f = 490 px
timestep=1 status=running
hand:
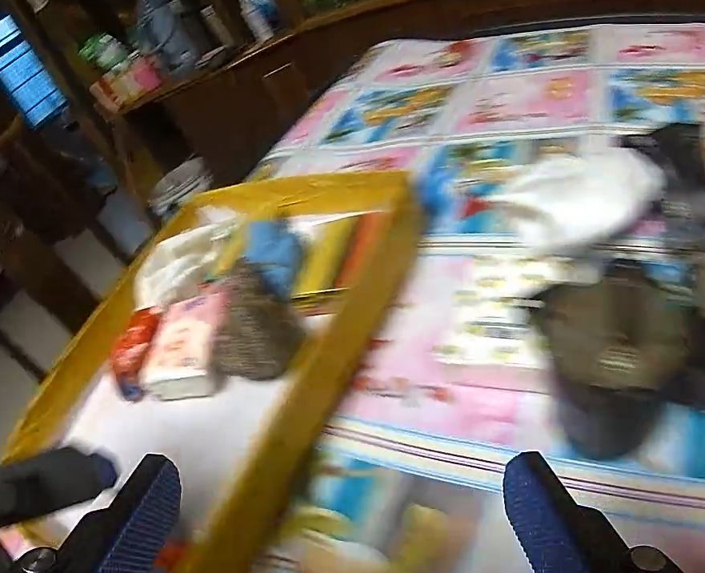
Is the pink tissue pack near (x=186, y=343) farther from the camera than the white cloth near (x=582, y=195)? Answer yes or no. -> yes
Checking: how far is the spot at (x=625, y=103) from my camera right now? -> about 369 mm
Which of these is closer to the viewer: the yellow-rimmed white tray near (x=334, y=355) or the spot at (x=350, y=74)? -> the yellow-rimmed white tray near (x=334, y=355)
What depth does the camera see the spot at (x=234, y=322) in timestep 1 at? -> about 288 mm
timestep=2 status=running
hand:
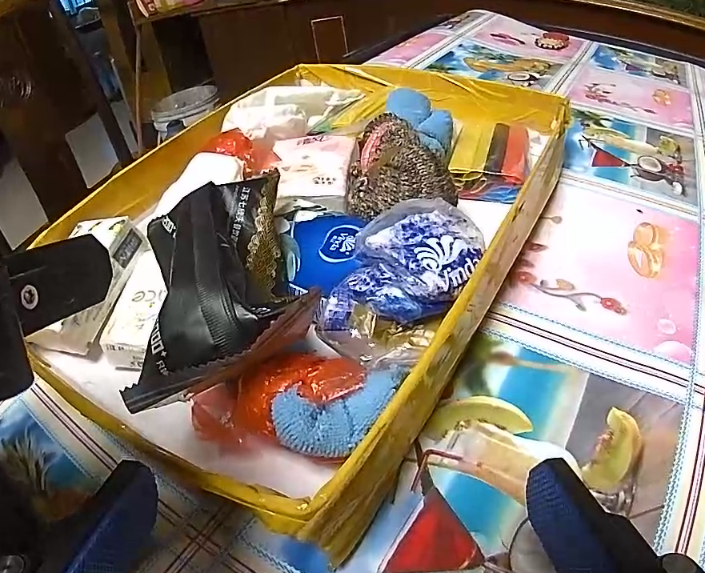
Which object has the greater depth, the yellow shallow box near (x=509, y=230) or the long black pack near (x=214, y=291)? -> the yellow shallow box
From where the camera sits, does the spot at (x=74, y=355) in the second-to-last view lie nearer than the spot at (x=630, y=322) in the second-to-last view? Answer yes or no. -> no
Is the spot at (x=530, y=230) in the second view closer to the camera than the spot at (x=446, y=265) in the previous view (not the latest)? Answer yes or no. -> yes
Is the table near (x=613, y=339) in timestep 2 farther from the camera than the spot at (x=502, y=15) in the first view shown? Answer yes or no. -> no
